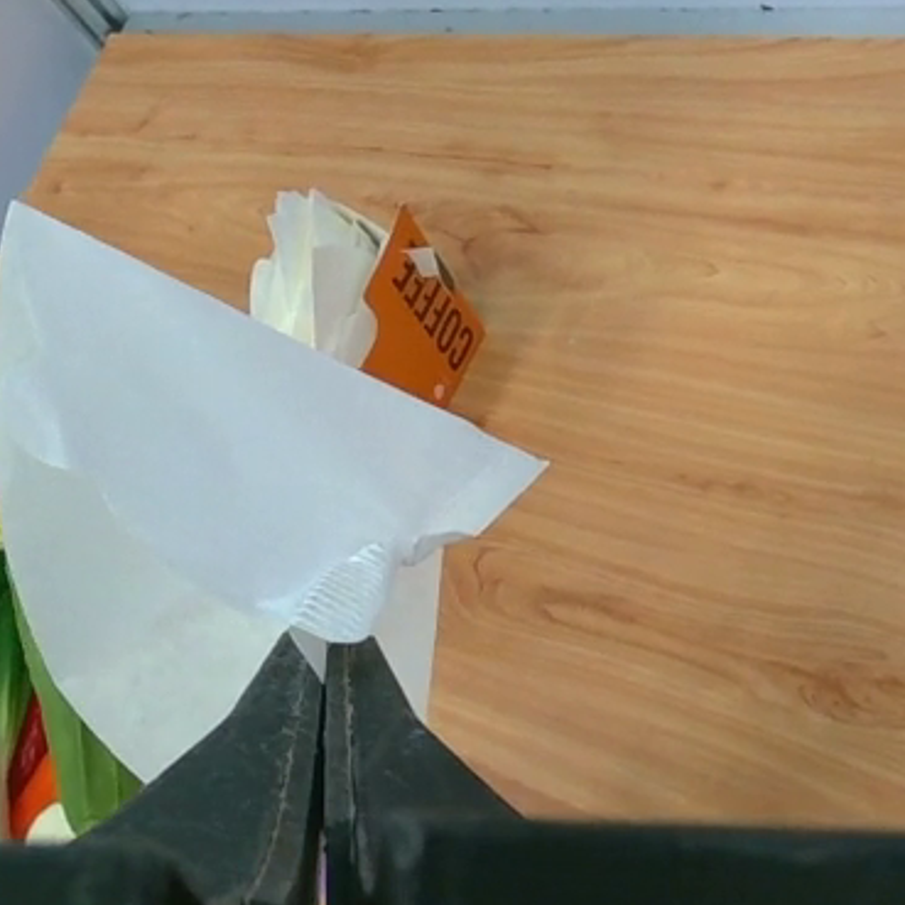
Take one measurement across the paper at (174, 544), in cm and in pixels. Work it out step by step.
Real size ≈ 7.1 cm
Endpoints: (89, 719), (278, 334)
Size in pixels = √((278 − 89)² + (719 − 334)²) = 429 px
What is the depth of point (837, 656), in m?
0.455
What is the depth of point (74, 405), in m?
0.165
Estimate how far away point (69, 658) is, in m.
0.174
